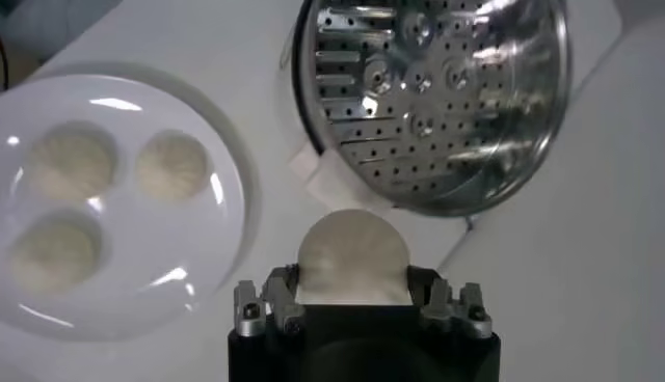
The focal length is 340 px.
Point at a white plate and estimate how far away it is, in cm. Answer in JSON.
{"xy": [169, 243], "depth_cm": 45.6}
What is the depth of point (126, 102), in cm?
41.2
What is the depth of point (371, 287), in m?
0.216
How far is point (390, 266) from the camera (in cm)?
22.2
